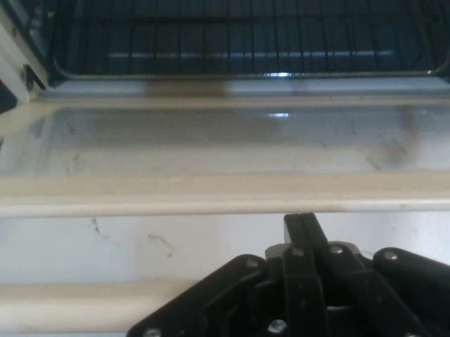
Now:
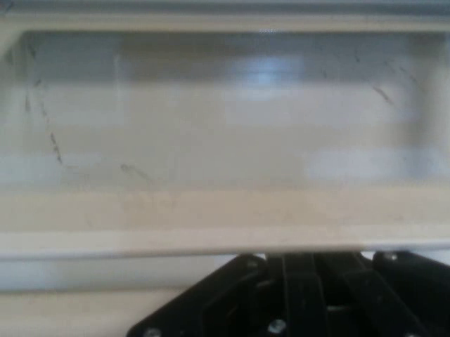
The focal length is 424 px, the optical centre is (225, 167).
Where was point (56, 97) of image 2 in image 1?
[92, 171]
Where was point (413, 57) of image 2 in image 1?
[404, 129]
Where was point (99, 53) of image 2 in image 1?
[128, 128]
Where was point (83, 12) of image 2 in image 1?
[115, 100]
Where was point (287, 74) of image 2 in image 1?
[291, 146]
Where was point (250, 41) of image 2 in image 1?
[259, 114]
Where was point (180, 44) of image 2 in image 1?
[197, 118]
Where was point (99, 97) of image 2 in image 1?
[128, 171]
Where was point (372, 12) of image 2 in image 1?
[366, 94]
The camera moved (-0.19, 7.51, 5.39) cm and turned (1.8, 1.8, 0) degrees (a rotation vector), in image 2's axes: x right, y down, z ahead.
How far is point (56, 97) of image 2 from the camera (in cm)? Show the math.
Same point in image 1: (92, 171)
Lens distortion: small
Corrected for the turn = (92, 171) rotated by (-1.8, -1.8, 0) degrees = (77, 184)
Parallax in y = 184 - 97 = 87 px
Pixels from centre = 184 - 167 = 17 px
Depth = (focal length * move down - pixels from centre * move ahead) / parallax = (424 * 7.51 - 17 * 5.39) / 87 = (3184.24 - 91.63) / 87 = 3092.61 / 87 = 35.5 cm
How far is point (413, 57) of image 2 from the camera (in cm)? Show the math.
Same point in image 1: (404, 129)
Lens distortion: small
Corrected for the turn = (404, 129) rotated by (-1.8, -1.8, 0) degrees = (388, 143)
Parallax in y = 143 - 57 = 86 px
Pixels from centre = 143 - 167 = -24 px
Depth = (focal length * move down - pixels from centre * move ahead) / parallax = (424 * 7.51 - (-24) * 5.39) / 86 = (3184.24 - (-129.36)) / 86 = 3313.6 / 86 = 38.5 cm
